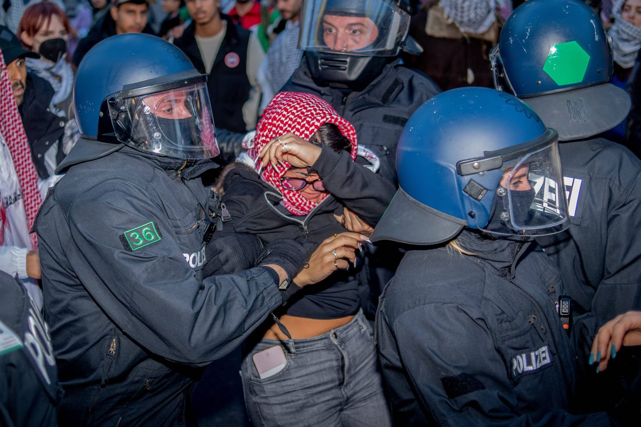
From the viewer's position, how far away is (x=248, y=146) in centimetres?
268

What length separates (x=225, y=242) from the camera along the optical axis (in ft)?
7.37

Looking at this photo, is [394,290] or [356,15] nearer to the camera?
[394,290]

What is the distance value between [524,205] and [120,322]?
1.30 metres

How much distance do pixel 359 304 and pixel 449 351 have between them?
92 cm

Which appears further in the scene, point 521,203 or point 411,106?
point 411,106

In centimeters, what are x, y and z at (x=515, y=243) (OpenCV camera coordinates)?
(62, 9, 205)

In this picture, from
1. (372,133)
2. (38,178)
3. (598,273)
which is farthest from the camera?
(38,178)

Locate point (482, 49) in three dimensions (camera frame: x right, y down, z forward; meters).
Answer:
(1.32, -1.34, 5.13)

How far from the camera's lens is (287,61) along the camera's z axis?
4.90 meters

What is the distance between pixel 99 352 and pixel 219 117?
3806 millimetres

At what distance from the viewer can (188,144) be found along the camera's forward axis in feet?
7.29

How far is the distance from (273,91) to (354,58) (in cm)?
204

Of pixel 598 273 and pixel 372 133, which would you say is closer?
pixel 598 273

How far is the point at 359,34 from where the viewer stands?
10.5 ft

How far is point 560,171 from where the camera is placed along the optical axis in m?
2.07

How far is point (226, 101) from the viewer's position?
218 inches

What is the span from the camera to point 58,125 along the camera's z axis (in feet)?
13.2

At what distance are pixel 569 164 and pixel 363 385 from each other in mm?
1160

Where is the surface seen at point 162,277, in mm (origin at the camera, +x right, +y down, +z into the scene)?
(-465, 187, 1820)

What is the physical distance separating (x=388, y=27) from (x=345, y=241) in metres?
1.58

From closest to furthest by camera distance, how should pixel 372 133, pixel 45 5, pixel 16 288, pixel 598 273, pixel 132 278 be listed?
pixel 16 288 → pixel 132 278 → pixel 598 273 → pixel 372 133 → pixel 45 5

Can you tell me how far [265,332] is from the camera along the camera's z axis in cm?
247
